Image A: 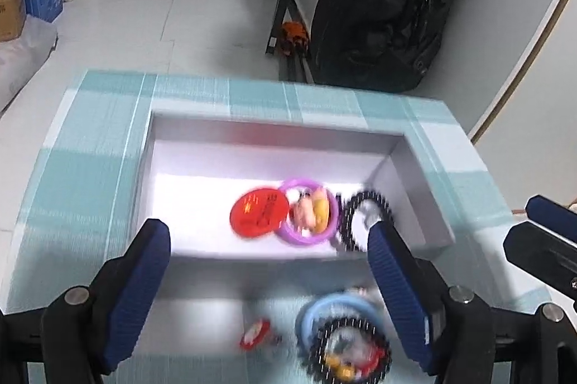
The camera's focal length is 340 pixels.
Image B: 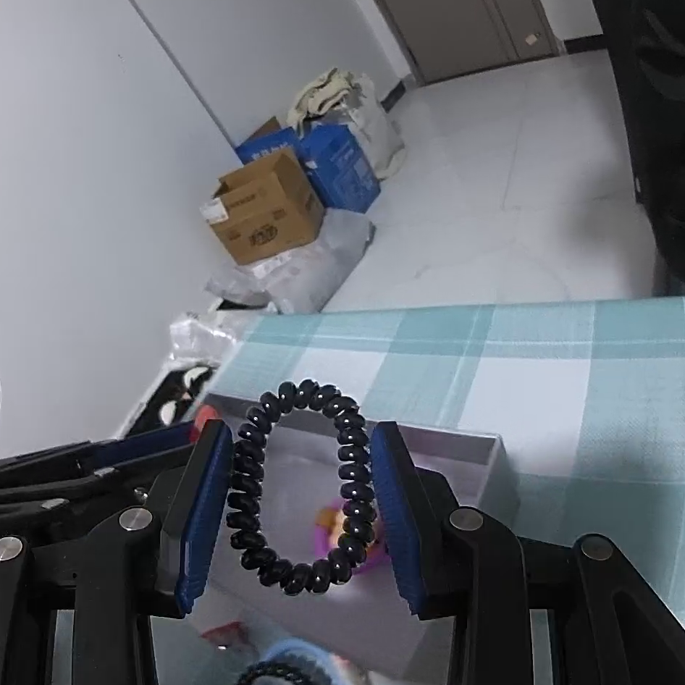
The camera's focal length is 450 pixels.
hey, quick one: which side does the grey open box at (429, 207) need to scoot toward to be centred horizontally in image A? Left.
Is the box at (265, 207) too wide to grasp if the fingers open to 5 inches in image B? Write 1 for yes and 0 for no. 1
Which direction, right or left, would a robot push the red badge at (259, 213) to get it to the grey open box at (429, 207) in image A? Right.
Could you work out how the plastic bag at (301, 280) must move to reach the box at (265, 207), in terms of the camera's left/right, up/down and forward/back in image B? Left by 3.7 inches; up by 7.5 inches; forward by 0.9 inches.
